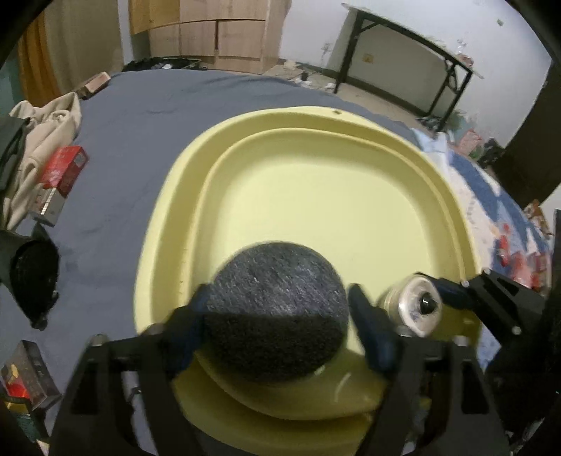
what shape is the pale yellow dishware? It's round with a raised rim.
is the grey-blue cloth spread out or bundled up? spread out
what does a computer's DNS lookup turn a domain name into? an IP address
What is the distance between the camera and the surface at <135, 135>, in centimetres? 16.7cm.
Range to the surface at <194, 132>, in centimetres? 17.3cm.
How far is the surface at <188, 97> located from the grey-blue bedsheet seen at <147, 116>, in centimetres? 5.3cm.
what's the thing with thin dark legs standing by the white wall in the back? a table
Compute the depth of the grey-blue bedsheet seen at <147, 116> in camera coordinates. (Unit: centimetres) 18.5cm.
